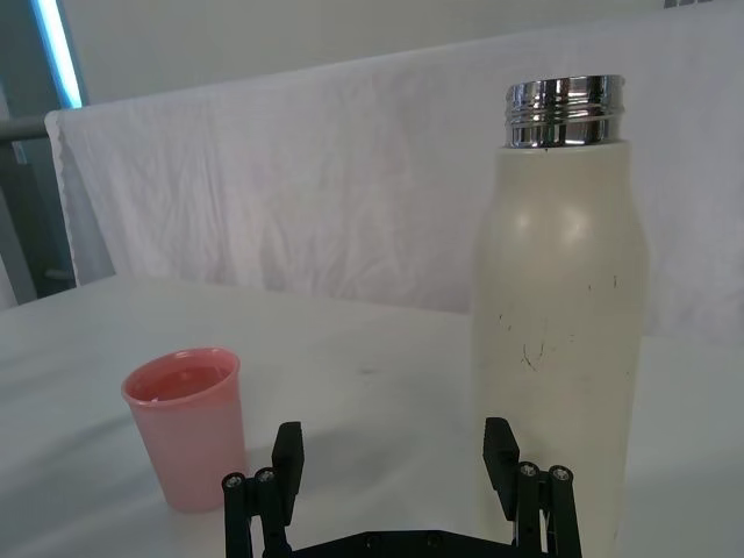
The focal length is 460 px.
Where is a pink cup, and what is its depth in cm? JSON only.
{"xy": [181, 421], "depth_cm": 25.3}
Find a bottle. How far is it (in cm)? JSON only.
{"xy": [562, 255], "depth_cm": 15.8}
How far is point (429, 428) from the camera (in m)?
0.351
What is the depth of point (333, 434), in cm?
35.1
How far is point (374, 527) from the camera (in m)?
0.267
